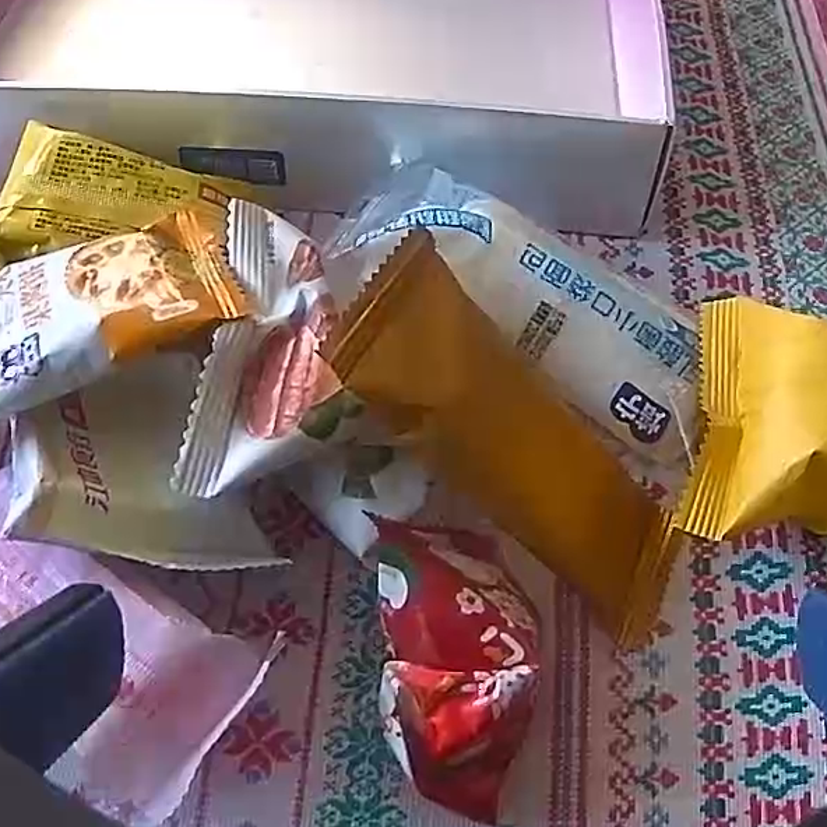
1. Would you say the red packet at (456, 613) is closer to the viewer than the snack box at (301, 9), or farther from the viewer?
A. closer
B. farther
A.
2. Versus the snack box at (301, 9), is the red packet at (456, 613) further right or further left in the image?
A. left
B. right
B.
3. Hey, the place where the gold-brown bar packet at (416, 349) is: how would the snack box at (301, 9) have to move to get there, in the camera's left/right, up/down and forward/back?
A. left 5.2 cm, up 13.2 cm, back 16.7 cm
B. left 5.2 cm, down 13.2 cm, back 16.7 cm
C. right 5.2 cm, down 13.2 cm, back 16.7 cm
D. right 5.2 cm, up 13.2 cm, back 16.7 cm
C.
